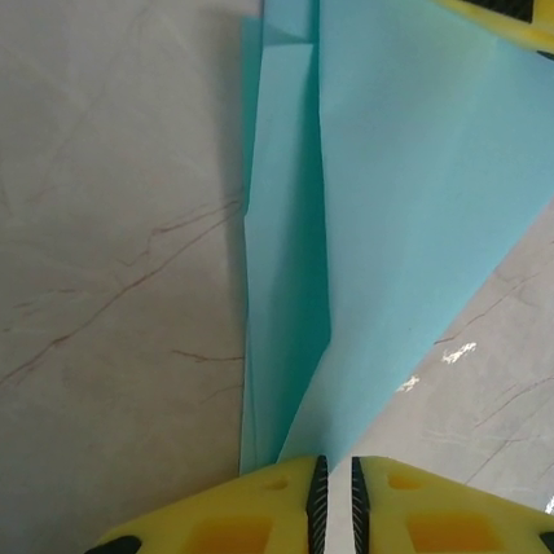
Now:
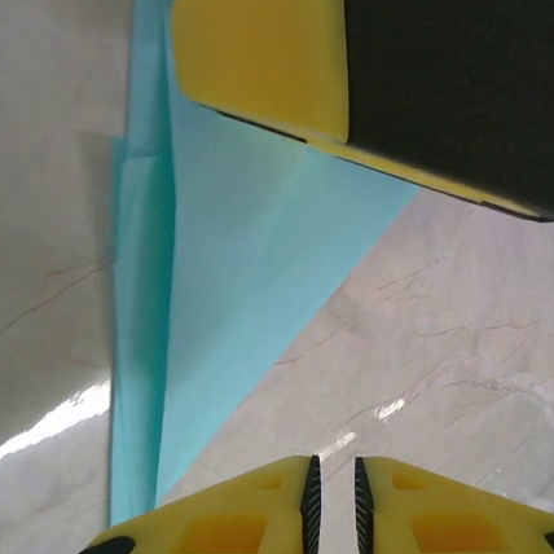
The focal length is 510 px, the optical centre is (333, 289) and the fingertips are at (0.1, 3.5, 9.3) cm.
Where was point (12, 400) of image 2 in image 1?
[110, 412]
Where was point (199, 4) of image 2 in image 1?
out of view
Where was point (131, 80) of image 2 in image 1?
out of view
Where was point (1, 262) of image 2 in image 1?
[89, 216]
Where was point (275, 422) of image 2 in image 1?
[424, 416]
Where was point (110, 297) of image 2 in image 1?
[239, 263]
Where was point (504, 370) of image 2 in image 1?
out of view
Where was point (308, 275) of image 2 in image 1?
[480, 225]
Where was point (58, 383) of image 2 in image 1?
[169, 386]
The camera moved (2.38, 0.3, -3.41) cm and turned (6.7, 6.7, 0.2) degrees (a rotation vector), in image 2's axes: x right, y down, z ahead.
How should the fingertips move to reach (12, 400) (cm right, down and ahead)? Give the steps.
In image 1: (110, 412)
Lens distortion: small
With the camera's turn undone = (110, 412) rotated by (-6.7, -6.7, -0.2) degrees = (25, 488)
Shift in y = 488 - 400 = 88 px
Pixels from centre = 488 - 289 = 199 px
Depth = (focal length · move down - pixels from centre · move ahead) / shift = (510 · 0.3 - 199 · (-3.41)) / 88 = (153 - (-678.59)) / 88 = 831.59 / 88 = 9.4 cm
Right of the camera = (x - centre x) · depth / focal length = (12 - 333) · 9.4 / 510 = -5.9 cm
Down from the camera = (y - centre y) · depth / focal length = (400 - 289) · 9.4 / 510 = 2.0 cm
Offset = (right, down, depth) - fingertips = (-5.9, 2.0, 9.4) - (0.1, 3.5, 9.3) = (-6.0, -1.5, 0.1) cm
Between the fingers? no
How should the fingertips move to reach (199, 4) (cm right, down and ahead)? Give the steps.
In image 1: out of view, so can't triangulate
Estimated depth ≈ 7.5 cm
Right of the camera = (x - centre x) · depth / focal length = (199 - 333) · 7.5 / 510 = -2.0 cm
Down from the camera = (y - centre y) · depth / focal length = (4 - 289) · 7.5 / 510 = -4.2 cm
Offset = (right, down, depth) - fingertips = (-2.0, -4.2, 7.5) - (0.1, 3.5, 9.3) = (-2.1, -7.7, -1.8) cm
Between the fingers? no
